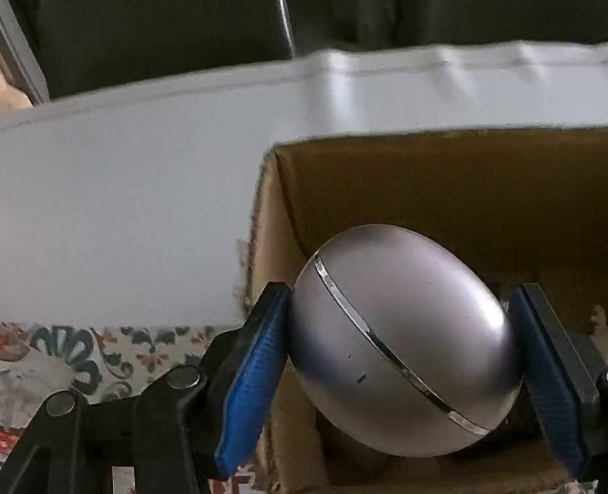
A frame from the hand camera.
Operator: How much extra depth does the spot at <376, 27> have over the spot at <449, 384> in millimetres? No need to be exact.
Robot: 1426
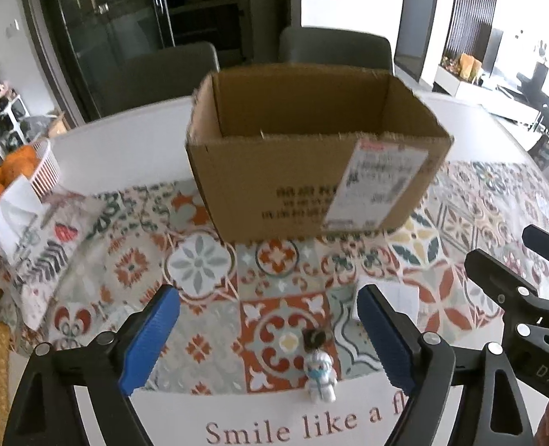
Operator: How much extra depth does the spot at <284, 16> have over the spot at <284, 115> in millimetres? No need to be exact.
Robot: 750
